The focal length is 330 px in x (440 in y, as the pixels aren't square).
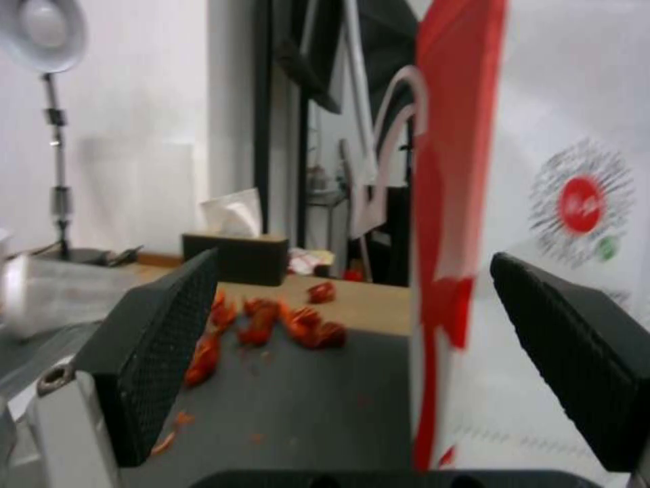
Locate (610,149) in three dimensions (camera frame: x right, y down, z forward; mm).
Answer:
(137, -33, 156)

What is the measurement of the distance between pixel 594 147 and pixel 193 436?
365 mm

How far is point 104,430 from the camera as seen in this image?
68 mm

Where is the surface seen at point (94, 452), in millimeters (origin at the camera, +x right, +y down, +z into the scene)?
(-43, 30, 61)

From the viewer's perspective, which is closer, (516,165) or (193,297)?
(193,297)

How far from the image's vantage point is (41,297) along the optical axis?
0.46 meters

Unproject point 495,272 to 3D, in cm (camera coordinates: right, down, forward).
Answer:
(6.2, 0.9, 12.1)

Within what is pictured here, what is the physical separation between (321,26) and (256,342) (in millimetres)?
877

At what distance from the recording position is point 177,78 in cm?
80.9

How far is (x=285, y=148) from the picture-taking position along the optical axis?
1.14 m

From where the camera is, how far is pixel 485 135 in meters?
0.17

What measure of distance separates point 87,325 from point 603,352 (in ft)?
2.01

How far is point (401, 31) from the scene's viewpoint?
1286mm

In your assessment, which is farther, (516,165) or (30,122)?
(30,122)

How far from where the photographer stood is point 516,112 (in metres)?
0.16

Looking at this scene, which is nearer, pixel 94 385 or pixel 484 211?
pixel 94 385

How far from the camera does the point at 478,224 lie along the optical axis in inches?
6.71

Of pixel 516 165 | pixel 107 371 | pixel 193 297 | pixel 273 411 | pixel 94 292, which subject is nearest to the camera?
pixel 107 371

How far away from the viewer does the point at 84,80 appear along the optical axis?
85.0cm

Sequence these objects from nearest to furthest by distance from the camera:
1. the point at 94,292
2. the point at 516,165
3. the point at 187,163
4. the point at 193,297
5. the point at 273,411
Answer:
1. the point at 193,297
2. the point at 516,165
3. the point at 273,411
4. the point at 94,292
5. the point at 187,163

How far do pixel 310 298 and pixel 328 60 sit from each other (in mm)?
784

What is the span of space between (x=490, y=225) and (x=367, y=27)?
4.090ft

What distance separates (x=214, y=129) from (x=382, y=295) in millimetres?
535
